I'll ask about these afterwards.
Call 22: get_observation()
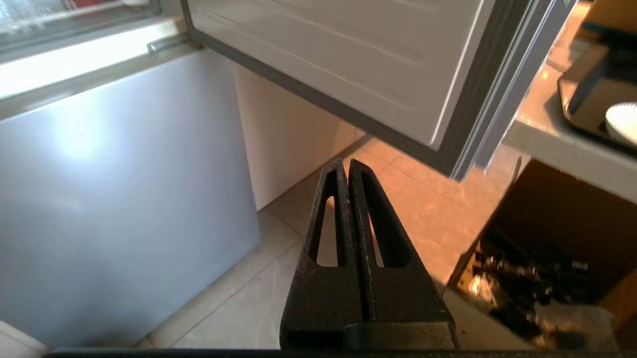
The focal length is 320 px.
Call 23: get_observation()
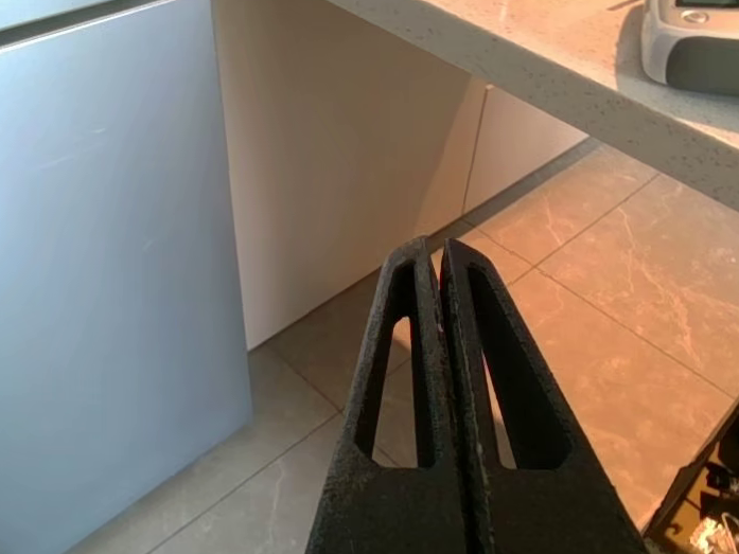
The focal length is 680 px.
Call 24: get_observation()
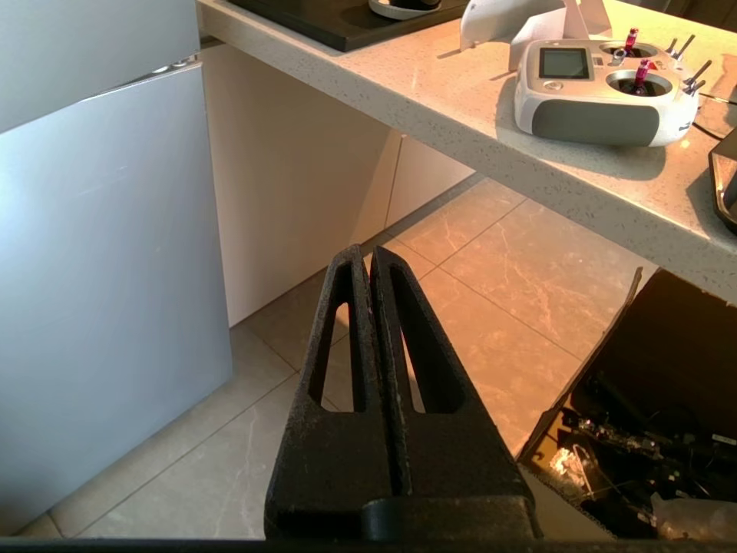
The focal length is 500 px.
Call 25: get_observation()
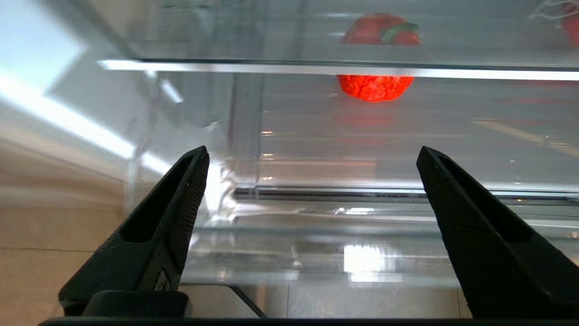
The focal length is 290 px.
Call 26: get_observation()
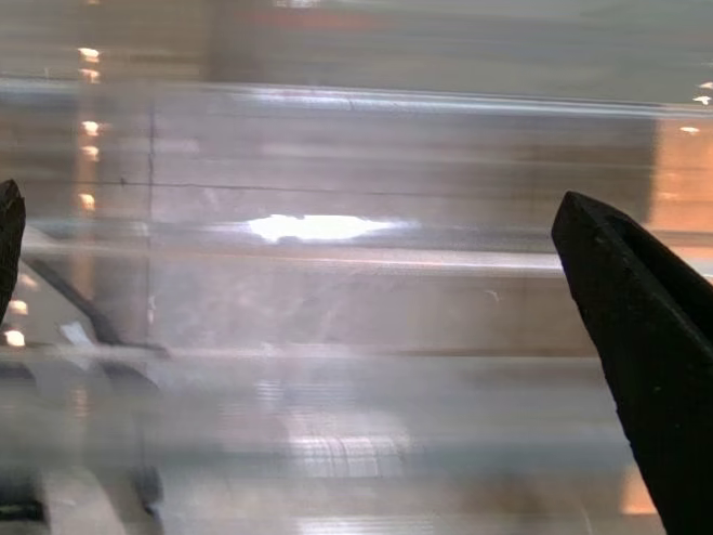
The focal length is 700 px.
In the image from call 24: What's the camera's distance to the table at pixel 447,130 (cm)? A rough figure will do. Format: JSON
{"answer_cm": 53}
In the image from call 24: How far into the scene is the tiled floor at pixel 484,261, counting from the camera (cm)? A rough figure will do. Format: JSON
{"answer_cm": 171}
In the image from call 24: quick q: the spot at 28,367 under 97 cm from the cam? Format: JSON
{"answer": true}
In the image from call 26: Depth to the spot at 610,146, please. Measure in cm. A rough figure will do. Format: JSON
{"answer_cm": 34}
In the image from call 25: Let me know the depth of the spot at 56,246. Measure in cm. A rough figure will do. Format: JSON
{"answer_cm": 113}
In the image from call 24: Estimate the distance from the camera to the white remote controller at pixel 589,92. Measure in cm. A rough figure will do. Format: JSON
{"answer_cm": 48}
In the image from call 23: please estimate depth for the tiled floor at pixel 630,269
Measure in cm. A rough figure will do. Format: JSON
{"answer_cm": 164}
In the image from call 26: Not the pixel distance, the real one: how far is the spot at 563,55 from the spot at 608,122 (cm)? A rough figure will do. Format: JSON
{"answer_cm": 4}
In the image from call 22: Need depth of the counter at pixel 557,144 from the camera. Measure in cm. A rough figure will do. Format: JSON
{"answer_cm": 41}
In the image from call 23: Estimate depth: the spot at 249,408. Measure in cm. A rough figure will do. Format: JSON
{"answer_cm": 121}
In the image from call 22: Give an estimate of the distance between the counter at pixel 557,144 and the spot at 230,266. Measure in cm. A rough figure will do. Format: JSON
{"answer_cm": 104}
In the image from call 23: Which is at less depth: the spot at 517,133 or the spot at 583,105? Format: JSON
{"answer": "spot at 583,105"}
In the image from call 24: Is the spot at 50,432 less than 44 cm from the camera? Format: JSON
{"answer": false}
